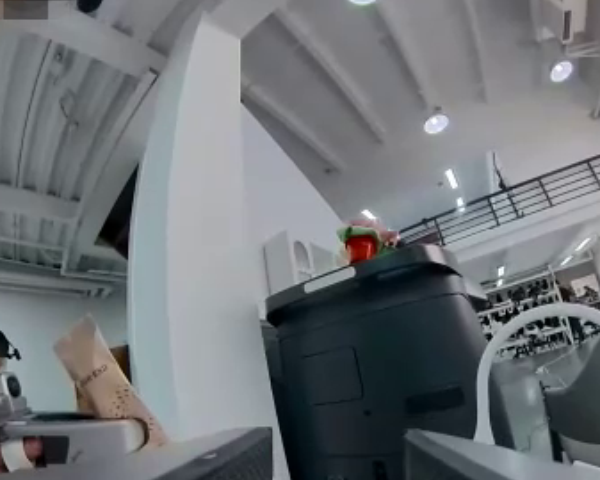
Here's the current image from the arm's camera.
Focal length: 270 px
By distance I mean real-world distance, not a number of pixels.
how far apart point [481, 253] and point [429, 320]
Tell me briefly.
About 557.4 cm apart.
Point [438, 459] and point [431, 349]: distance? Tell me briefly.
They're about 48.9 cm apart.
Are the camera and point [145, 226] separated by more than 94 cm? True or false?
false
